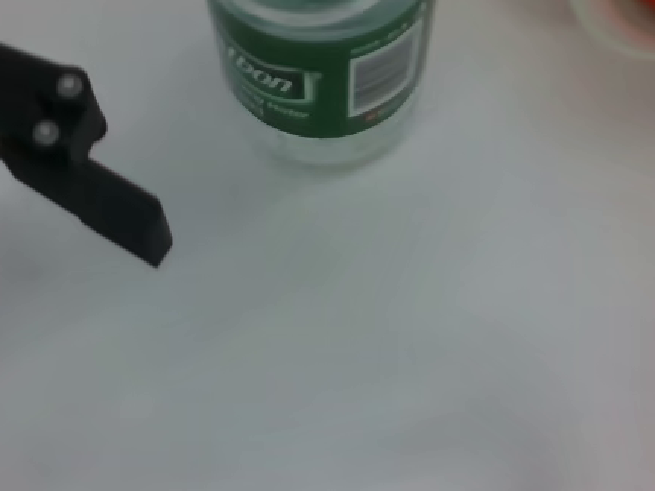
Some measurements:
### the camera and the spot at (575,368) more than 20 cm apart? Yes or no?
Yes.

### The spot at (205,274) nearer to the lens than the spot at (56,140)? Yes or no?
No.

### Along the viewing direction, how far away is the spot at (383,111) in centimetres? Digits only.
25.4

